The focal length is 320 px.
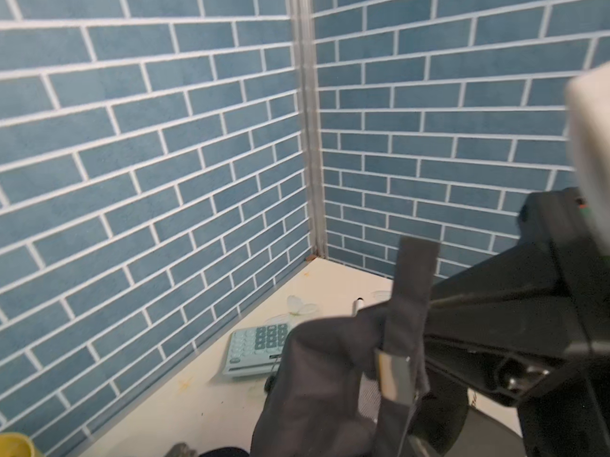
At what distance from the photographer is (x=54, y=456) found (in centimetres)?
44.4

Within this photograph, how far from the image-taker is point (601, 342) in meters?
0.10

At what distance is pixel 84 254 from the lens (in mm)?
444

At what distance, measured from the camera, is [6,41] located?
0.36 metres

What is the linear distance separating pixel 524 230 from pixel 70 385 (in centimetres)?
58.6

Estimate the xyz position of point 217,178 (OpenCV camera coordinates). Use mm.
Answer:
(-170, -86, 617)

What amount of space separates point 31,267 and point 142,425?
0.884 ft

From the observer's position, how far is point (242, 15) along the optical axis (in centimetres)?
60.4

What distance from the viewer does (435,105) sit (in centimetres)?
61.7

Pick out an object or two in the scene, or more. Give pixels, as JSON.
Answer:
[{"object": "metal buckle", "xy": [394, 378]}]

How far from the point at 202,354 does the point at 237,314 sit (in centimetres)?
13.6

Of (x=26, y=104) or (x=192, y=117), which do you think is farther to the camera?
(x=192, y=117)

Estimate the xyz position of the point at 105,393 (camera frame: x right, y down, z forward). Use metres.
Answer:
(-0.330, 0.254, 0.491)

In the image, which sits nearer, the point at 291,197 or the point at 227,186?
the point at 227,186

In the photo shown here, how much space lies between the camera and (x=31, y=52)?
38.0 centimetres

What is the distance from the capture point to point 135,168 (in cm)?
48.9

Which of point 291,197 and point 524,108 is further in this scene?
point 291,197

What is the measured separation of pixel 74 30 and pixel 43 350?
392 millimetres
